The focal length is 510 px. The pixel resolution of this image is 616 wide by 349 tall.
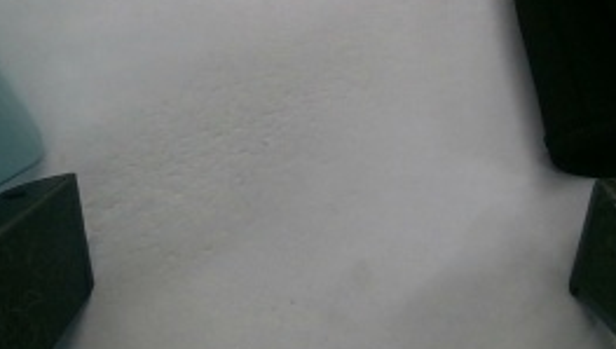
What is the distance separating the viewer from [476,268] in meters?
0.10

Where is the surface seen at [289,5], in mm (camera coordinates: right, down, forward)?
(-5, -42, 129)

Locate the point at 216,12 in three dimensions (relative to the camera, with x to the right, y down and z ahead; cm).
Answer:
(-2.2, -3.9, 12.7)

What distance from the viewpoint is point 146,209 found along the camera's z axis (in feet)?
0.33

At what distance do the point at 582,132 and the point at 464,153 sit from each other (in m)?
0.02

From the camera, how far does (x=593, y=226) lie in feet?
0.26

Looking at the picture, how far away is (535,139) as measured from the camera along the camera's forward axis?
113mm

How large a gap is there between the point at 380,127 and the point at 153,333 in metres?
0.06

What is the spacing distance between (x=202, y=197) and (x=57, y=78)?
4.6 cm

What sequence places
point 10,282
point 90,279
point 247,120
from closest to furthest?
1. point 10,282
2. point 90,279
3. point 247,120

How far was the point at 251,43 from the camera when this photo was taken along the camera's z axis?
122mm

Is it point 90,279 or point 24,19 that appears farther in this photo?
point 24,19

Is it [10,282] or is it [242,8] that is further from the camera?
[242,8]

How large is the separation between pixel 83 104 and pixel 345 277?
6.9 centimetres

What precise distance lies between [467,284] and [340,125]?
0.140 ft

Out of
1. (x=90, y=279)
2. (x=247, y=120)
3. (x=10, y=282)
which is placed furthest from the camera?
(x=247, y=120)

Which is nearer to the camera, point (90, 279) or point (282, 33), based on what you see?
point (90, 279)

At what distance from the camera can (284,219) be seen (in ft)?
0.33

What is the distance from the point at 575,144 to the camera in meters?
0.11

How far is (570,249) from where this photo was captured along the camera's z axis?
10.1 cm

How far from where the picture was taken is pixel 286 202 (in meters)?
0.10

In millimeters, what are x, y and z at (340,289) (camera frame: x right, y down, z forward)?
(6, 22, 94)

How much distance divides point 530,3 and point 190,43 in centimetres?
8.1
